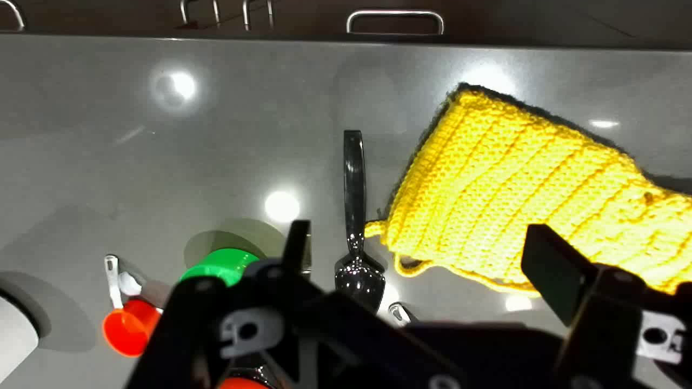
The spot at pixel (x=142, y=366) or the spot at pixel (x=281, y=96): which one is nearer the camera?
the spot at pixel (x=142, y=366)
Estimate how far from the lens the spot at pixel (x=426, y=330) is. Use mm.
97 millimeters
Tell me the distance from the camera to the spot at pixel (x=37, y=294). Use mm.
634 millimeters
Seen from the camera, which is farther off, the spot at pixel (x=407, y=320) or the spot at pixel (x=315, y=82)?
the spot at pixel (x=407, y=320)
depth of the spot at pixel (x=572, y=166)
Use mm.
326 millimeters
